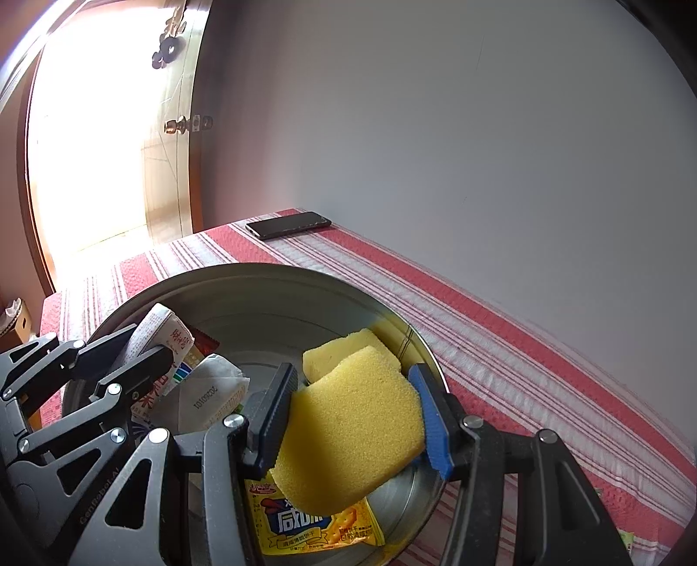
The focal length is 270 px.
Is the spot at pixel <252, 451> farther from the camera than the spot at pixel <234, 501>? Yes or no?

Yes.

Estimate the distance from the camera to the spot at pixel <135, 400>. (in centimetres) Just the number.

9.5

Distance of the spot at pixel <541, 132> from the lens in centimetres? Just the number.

24.4

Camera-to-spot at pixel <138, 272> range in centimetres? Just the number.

30.8

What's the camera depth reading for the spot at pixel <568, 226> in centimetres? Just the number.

27.5

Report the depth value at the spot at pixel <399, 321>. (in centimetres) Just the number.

21.8

